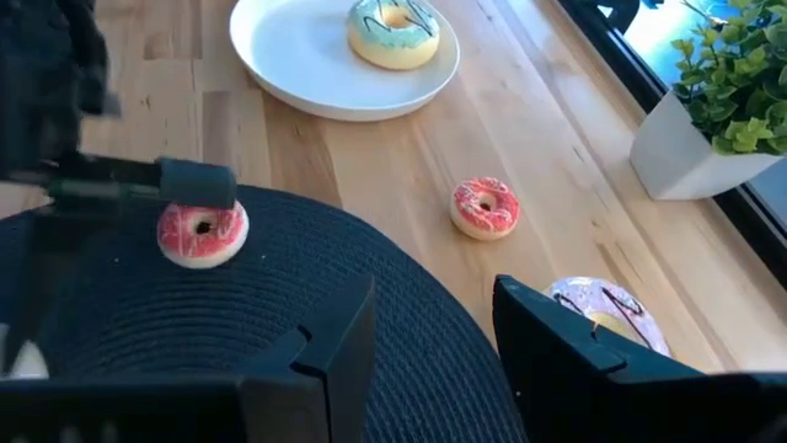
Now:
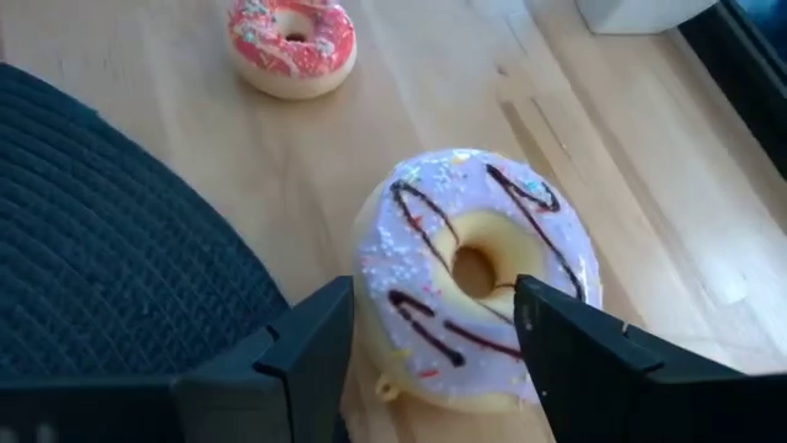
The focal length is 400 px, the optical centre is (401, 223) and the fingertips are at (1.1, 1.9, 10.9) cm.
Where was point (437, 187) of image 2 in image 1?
[578, 298]
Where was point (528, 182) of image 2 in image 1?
[624, 298]
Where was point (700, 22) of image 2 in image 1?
[727, 198]
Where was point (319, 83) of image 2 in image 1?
[501, 233]
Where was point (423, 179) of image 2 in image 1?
[570, 293]
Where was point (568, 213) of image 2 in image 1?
[648, 317]
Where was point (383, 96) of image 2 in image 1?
[528, 238]
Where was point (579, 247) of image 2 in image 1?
[656, 338]
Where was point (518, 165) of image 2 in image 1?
[617, 287]
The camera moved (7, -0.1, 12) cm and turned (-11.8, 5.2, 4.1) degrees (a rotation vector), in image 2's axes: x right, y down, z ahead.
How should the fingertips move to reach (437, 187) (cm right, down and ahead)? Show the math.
Same point in image 1: (578, 298)
Lens distortion: small
With the camera's turn undone = (578, 298) rotated by (11.8, -5.2, -4.1) degrees = (536, 203)
Parallax in x = 536 - 437 = 99 px
Pixels from centre = 536 - 401 = 135 px
Depth = (focal length × move right - pixels from centre × move ahead) / parallax = (400 × 7 - 135 × 12) / 99 = (2800 - 1620) / 99 = 1180 / 99 = 11.9 cm
Right of the camera = (x - centre x) × depth / focal length = (437 - 401) × 11.9 / 400 = 1.1 cm
Down from the camera = (y - centre y) × depth / focal length = (187 - 223) × 11.9 / 400 = -1.1 cm
From the fingertips = (right, down, depth) - fingertips = (1.1, -1.1, 11.9) - (1.1, 1.9, 10.9) = (0.0, -3.0, 1.0) cm
Is that point where the fingertips would close? no
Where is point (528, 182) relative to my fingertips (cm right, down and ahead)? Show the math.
Same point in image 1: (624, 298)
Lens distortion: small
With the camera's turn undone = (624, 298) rotated by (11.8, -5.2, -4.1) degrees = (578, 199)
Parallax in x = 578 - 528 = 50 px
Pixels from centre = 578 - 401 = 177 px
Depth = (focal length × move right - pixels from centre × move ahead) / parallax = (400 × 7 - 177 × 12) / 50 = (2800 - 2124) / 50 = 676 / 50 = 13.5 cm
Right of the camera = (x - centre x) × depth / focal length = (528 - 401) × 13.5 / 400 = 4.3 cm
Down from the camera = (y - centre y) × depth / focal length = (182 - 223) × 13.5 / 400 = -1.4 cm
From the fingertips = (right, down, depth) - fingertips = (4.3, -1.4, 13.5) - (1.1, 1.9, 10.9) = (3.2, -3.3, 2.6) cm
Is that point where the fingertips would close? no
